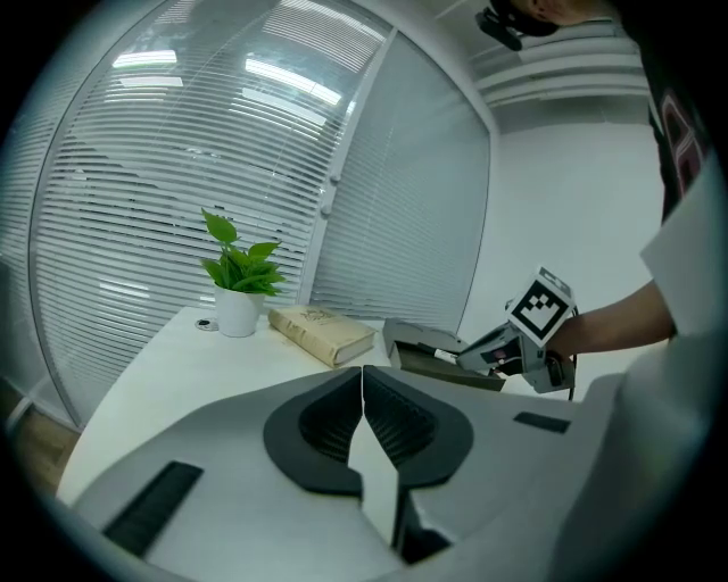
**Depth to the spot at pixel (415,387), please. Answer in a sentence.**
The camera is 0.078 m from the spot at pixel (415,387).

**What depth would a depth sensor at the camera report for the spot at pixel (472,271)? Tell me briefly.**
Roughly 1.085 m.

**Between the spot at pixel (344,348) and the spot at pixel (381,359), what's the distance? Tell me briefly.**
Straight line: 0.111 m.

